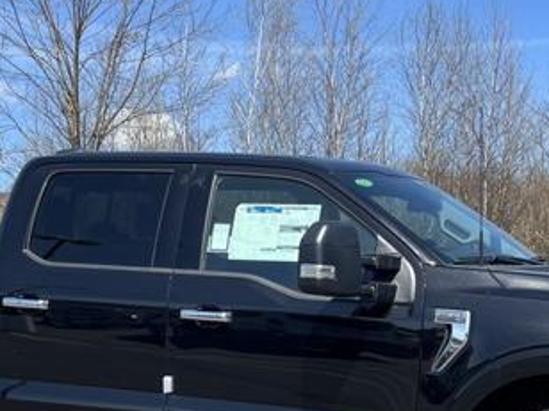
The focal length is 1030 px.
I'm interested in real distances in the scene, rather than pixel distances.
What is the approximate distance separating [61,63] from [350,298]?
9.73 meters

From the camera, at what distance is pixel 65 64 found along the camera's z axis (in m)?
13.8

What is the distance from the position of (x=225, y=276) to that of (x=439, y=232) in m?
1.11

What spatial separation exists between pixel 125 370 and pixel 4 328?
2.55 ft

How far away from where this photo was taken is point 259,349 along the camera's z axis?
4.97 meters

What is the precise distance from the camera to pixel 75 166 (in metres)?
5.84

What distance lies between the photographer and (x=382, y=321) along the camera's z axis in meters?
4.78

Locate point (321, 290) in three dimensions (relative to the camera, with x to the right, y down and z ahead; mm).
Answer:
(219, 396, 4763)

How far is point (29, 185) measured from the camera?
5899 mm

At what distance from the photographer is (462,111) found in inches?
627

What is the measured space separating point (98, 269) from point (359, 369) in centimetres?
154

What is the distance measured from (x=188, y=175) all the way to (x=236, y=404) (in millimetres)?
1256

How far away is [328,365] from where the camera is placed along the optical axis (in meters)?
4.85

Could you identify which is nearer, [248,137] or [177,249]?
[177,249]

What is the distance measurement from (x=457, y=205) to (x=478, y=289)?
4.08 feet

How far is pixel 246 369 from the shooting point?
5004 mm

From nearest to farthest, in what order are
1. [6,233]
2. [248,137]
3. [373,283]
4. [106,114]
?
[373,283]
[6,233]
[106,114]
[248,137]

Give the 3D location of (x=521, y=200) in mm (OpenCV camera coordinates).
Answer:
(3399, -71, 14242)

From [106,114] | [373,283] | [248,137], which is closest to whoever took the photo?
[373,283]

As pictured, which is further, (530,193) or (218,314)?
(530,193)

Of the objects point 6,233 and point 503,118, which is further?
point 503,118

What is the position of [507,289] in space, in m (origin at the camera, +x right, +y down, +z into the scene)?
(1.06, 0.38, 4.69)

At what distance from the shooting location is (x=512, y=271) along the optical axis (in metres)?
4.80
